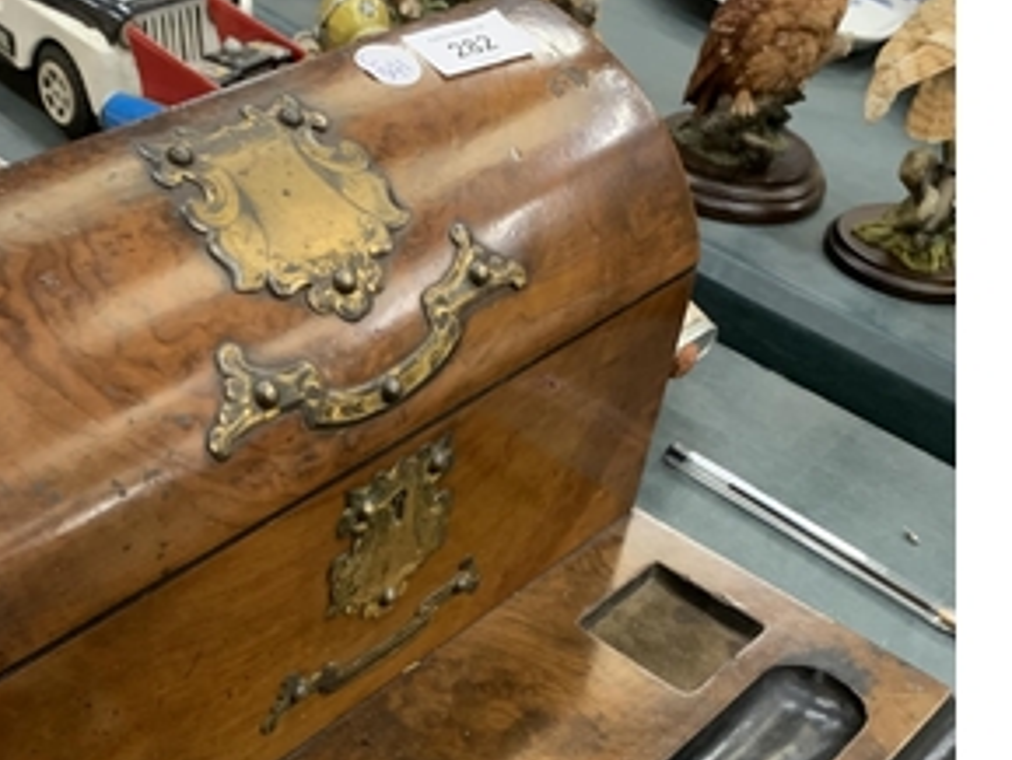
### hey which is further back, the point at (183, 453) or the metal rod
Use a full sentence.
Out of the point at (183, 453) and the metal rod, the one further from the camera is the metal rod.

### For the log: distance between the ceramic figurine @ (768, 64) and the metal rod @ (810, 537), in m? Use a full sentence.
Measured in 3D, the distance from the ceramic figurine @ (768, 64) to the metal rod @ (810, 537) is 0.225 metres.

### Quick one: depth of the ceramic figurine @ (768, 64), in m? Use a full sentence.
Looking through the camera, the ceramic figurine @ (768, 64) is about 0.905 metres away.

